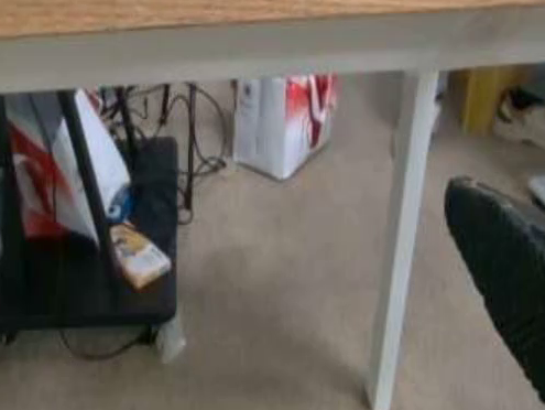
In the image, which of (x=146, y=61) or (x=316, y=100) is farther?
(x=316, y=100)

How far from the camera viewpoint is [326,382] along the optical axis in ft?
3.670

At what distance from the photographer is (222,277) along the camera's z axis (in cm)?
131.9

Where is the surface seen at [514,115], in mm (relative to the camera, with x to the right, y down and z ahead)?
(759, -219, 1854)

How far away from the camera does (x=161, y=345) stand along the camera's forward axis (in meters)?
1.122

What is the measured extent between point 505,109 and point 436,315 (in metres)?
0.827

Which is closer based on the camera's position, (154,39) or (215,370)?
(154,39)

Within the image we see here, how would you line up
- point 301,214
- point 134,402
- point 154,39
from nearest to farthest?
point 154,39 → point 134,402 → point 301,214

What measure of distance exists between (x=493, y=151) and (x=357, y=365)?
0.916m

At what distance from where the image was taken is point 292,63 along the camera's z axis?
20.9 cm

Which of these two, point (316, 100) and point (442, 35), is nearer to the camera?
point (442, 35)

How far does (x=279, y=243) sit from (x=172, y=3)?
4.146 ft

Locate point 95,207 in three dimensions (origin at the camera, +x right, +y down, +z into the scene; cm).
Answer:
(-37.2, 0.6, 108.1)

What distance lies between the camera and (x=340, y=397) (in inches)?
43.34

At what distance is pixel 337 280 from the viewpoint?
4.402ft

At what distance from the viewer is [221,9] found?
173mm

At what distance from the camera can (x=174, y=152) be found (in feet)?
5.058

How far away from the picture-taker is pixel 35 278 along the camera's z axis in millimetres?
1144

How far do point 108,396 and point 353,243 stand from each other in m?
0.698

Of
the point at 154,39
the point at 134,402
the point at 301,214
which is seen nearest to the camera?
the point at 154,39

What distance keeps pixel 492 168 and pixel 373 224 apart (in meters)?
0.461

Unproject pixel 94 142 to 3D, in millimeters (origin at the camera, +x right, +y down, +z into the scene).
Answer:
(-410, -106, 1181)

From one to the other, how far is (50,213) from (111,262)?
198 millimetres
